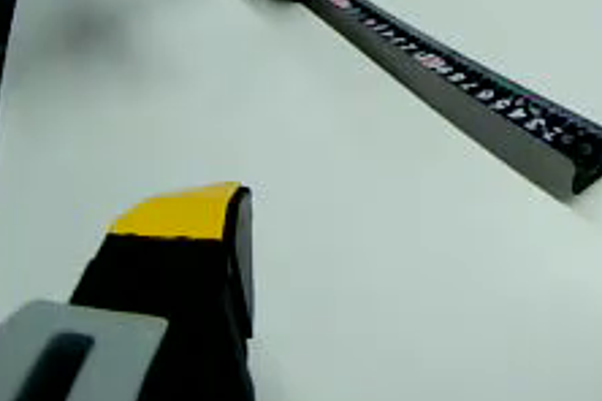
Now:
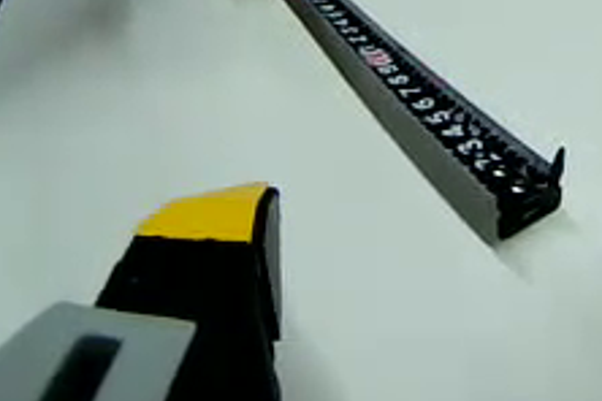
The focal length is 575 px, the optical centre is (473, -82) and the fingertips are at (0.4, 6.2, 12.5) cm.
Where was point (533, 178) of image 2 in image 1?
[596, 141]
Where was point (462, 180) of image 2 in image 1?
[534, 152]
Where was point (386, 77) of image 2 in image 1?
[446, 76]
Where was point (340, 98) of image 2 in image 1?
[399, 101]
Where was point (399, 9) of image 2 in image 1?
[436, 20]
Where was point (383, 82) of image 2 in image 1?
[445, 82]
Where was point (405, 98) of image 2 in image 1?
[468, 92]
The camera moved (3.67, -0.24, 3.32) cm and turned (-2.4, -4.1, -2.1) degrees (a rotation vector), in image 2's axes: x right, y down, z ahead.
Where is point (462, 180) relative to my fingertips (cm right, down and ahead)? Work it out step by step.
In image 1: (534, 152)
Lens distortion: noticeable, but triangulation still works here
With the camera's turn undone = (534, 152) rotated by (2.4, 4.1, 2.1) degrees = (567, 129)
Shift in x = 567 - 462 = 105 px
Pixels from centre = 567 - 473 = 94 px
Depth = (focal length · move right - pixels from centre · move ahead) / shift = (575 · 3.67 - 94 · 3.32) / 105 = (2110.25 - 312.08) / 105 = 1798.17 / 105 = 17.1 cm
Right of the camera ≈ -0.4 cm
Down from the camera ≈ 8.4 cm
Offset = (right, down, depth) - fingertips = (-0.4, 8.4, 17.1) - (0.4, 6.2, 12.5) = (-0.8, 2.2, 4.6) cm
Between the fingers? no
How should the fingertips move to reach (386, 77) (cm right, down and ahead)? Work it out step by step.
In image 1: (446, 76)
Lens distortion: small
With the camera's turn undone = (446, 76) rotated by (2.4, 4.1, 2.1) degrees = (482, 50)
Shift in x = 482 - 386 = 96 px
Pixels from centre = 482 - 473 = 9 px
Depth = (focal length · move right - pixels from centre · move ahead) / shift = (575 · 3.67 - 9 · 3.32) / 96 = (2110.25 - 29.88) / 96 = 2080.37 / 96 = 21.7 cm
Right of the camera ≈ -3.4 cm
Down from the camera ≈ 6.2 cm
Offset = (right, down, depth) - fingertips = (-3.4, 6.2, 21.7) - (0.4, 6.2, 12.5) = (-3.8, 0.0, 9.2) cm
Between the fingers? no
